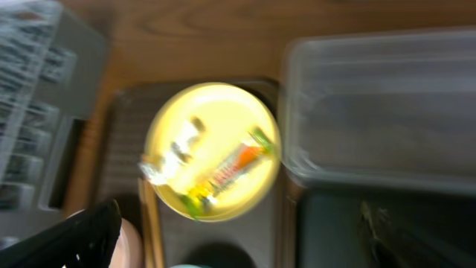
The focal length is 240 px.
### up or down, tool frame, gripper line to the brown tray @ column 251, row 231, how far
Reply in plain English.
I'd say 17.0 cm down.

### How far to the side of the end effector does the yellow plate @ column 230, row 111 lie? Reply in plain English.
Looks like 0.9 cm left.

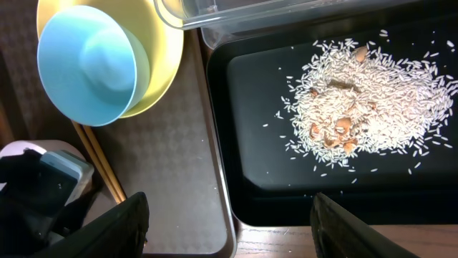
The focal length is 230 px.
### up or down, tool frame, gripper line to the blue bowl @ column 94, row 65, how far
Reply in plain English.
I'd say 2.3 cm up.

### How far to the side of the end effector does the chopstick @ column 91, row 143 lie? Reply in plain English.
Looks like 18.8 cm left.

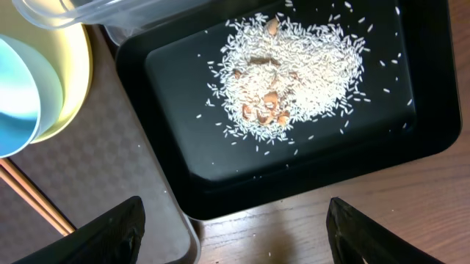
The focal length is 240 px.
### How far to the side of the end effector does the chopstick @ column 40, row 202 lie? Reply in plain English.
Looks like 23.5 cm left.

